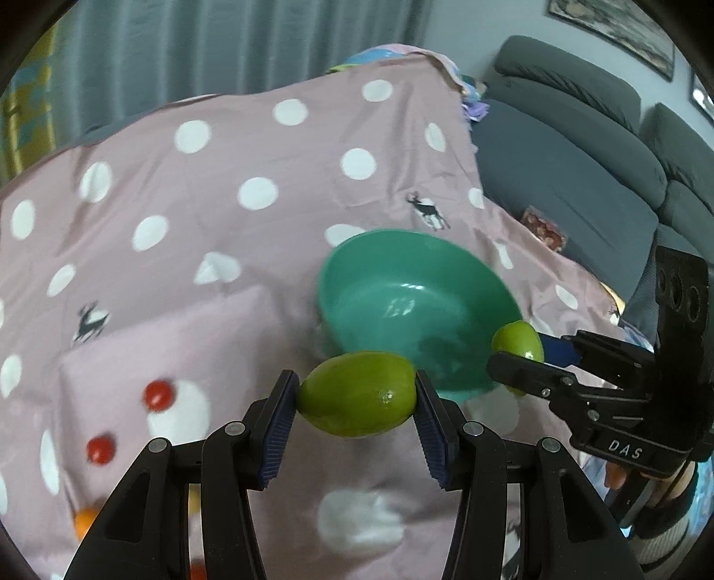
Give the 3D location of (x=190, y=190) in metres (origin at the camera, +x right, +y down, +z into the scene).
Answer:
(-0.283, -0.198, 0.384)

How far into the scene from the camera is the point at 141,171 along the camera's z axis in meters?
0.33

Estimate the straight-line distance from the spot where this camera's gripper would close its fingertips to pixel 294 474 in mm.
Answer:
123

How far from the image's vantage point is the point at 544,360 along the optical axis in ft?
0.49

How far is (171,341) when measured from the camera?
23.6 cm

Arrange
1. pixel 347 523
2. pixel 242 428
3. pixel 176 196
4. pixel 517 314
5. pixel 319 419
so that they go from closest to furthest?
pixel 242 428 < pixel 319 419 < pixel 347 523 < pixel 517 314 < pixel 176 196

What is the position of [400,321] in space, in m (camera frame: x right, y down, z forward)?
(0.054, 0.019, 0.320)

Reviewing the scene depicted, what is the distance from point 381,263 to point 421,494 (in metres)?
0.25

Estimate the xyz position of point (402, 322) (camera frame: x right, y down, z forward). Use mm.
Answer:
(56, 21, 319)

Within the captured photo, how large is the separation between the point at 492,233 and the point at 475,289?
0.34 meters

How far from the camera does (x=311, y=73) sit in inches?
28.85

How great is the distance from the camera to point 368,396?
0.09m

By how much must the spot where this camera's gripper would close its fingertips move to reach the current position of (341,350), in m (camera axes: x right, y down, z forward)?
(-0.009, -0.002, 0.065)

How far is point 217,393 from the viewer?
225 mm

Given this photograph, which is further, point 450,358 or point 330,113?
point 330,113

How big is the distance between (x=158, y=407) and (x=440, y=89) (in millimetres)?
746

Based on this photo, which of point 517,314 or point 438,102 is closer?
point 517,314

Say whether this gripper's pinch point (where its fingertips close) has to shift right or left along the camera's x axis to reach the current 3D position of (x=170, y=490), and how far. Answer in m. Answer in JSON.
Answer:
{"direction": "left", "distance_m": 0.048}

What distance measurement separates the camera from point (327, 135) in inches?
18.50

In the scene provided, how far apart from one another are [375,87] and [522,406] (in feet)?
2.11

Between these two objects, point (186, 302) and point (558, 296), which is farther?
point (558, 296)

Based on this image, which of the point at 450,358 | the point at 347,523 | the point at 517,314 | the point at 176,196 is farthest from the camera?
the point at 176,196

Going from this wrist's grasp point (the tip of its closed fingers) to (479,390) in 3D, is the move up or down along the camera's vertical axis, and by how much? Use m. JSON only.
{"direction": "down", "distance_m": 0.029}

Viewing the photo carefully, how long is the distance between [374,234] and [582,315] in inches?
19.09

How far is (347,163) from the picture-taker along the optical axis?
0.48 metres

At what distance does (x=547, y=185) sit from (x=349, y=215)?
51.9cm

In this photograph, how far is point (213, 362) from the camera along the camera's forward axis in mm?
241
